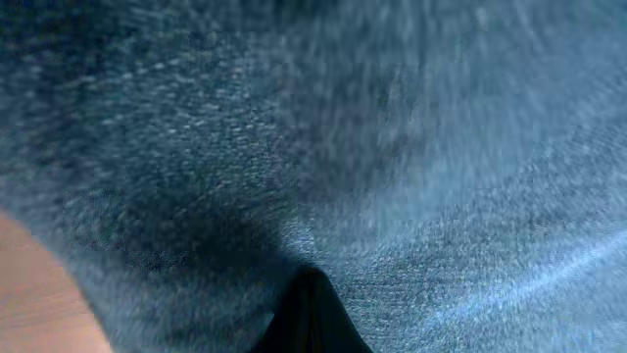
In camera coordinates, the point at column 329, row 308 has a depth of 7.0cm.
